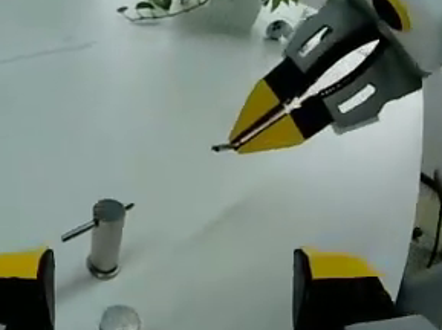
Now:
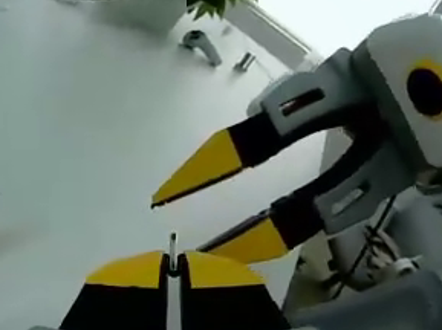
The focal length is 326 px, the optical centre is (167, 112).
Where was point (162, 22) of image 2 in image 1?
[243, 20]
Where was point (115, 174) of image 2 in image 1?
[234, 171]
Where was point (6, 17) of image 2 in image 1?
[96, 51]
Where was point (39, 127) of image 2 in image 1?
[154, 142]
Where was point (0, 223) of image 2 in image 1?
[136, 234]
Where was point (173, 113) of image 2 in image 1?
hidden
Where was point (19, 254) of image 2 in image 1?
[157, 258]
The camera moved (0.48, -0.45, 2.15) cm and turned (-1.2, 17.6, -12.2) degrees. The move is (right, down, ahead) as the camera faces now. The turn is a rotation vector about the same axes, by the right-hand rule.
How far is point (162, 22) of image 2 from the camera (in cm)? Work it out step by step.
Match in image 1: (243, 20)
Lens distortion: too large to triangulate
Depth by eye ≈ 79.0 cm
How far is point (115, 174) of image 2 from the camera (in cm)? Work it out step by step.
Match in image 1: (234, 171)
Lens distortion: small
Without the rotation = (234, 171) rotated by (1.2, -17.6, 12.2) degrees = (120, 165)
Disparity in y = 165 − 174 = -9 px, too small to triangulate
Depth by eye ≈ 32.3 cm
